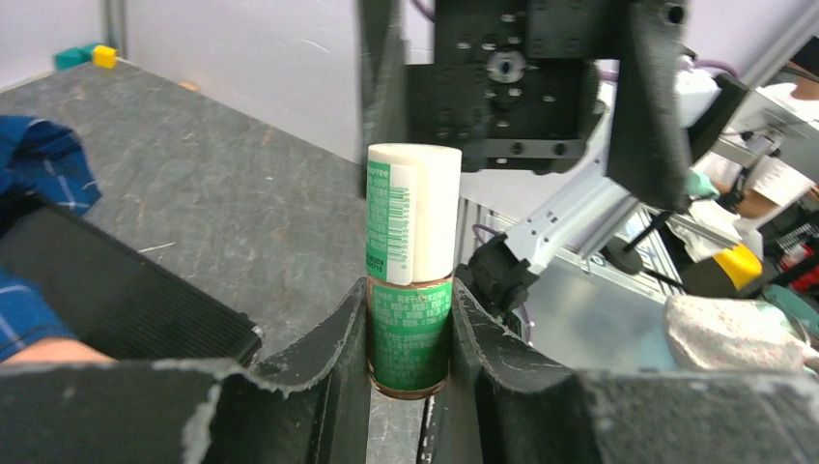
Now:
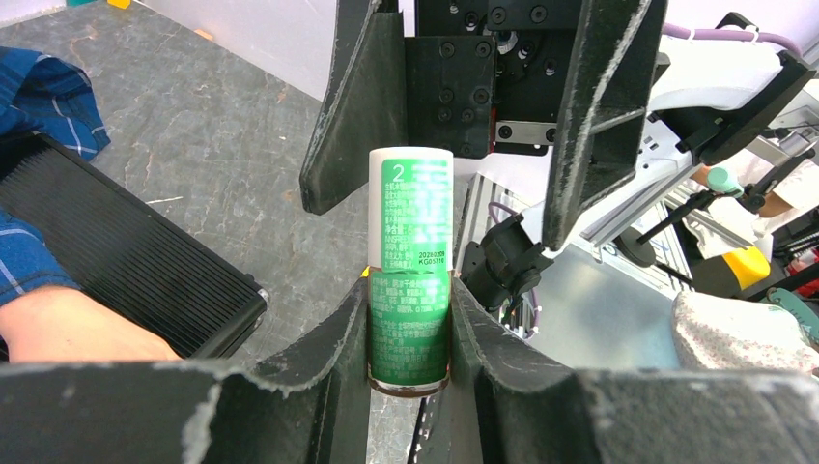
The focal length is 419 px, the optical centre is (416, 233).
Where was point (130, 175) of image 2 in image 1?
[122, 226]
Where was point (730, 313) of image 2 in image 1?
[720, 313]
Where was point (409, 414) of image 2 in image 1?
[410, 439]
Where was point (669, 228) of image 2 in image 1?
[654, 234]
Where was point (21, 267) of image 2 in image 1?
[22, 322]
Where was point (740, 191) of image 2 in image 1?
[715, 194]
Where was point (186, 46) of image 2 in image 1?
[172, 99]
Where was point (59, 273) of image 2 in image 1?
[58, 325]
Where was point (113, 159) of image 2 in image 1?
[105, 211]
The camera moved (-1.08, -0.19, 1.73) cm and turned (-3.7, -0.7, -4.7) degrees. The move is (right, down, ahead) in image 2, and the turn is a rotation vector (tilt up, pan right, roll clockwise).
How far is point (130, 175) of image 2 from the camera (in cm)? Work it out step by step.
In image 1: (122, 226)
Lens distortion: small
Corrected for the turn = (122, 226) rotated by (3.7, 0.7, 4.7) degrees = (131, 175)
Shift in x = 131 - 130 = 1 px, too small to triangulate
Depth by eye ~ 50.3 cm
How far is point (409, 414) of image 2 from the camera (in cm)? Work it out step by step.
In image 1: (410, 439)
Lens distortion: small
Corrected for the turn = (410, 439) rotated by (3.7, 0.7, 4.7) degrees = (400, 405)
Shift in x = 400 - 409 = -9 px, too small to triangulate
Depth by eye ~ 47.1 cm
